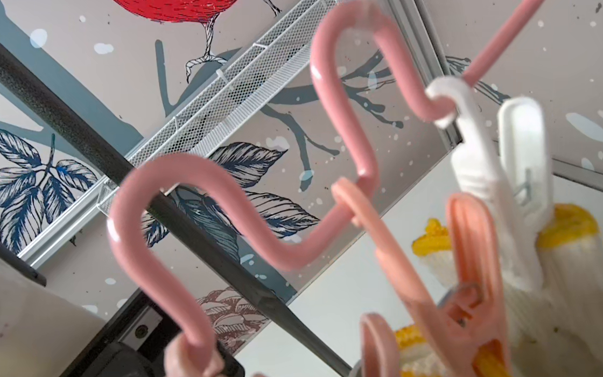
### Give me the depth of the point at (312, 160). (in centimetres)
70.2 centimetres or so.

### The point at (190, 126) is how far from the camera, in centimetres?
Roughly 57.2 centimetres.

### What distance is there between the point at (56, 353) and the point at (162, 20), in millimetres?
My estimate is 521 millimetres.

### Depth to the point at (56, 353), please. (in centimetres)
Approximately 14.0 centimetres.

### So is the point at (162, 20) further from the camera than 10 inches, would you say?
Yes.

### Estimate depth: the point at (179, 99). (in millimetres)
Looks like 599 millimetres.

